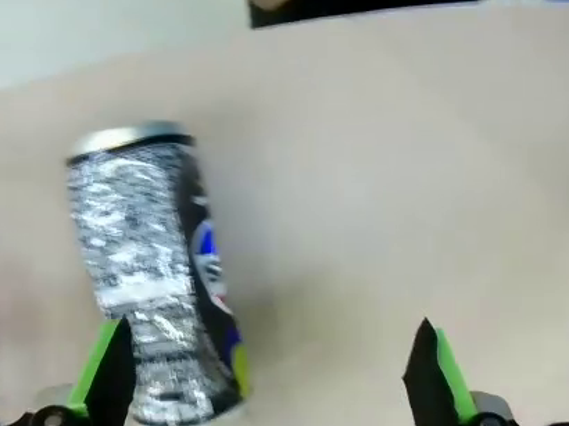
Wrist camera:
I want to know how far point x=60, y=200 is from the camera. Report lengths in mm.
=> about 212 millimeters
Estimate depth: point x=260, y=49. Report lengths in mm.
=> about 223 millimeters
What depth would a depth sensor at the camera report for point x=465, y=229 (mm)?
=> about 237 millimeters
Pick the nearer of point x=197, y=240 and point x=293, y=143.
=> point x=197, y=240
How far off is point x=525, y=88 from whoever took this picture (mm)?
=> about 242 millimeters
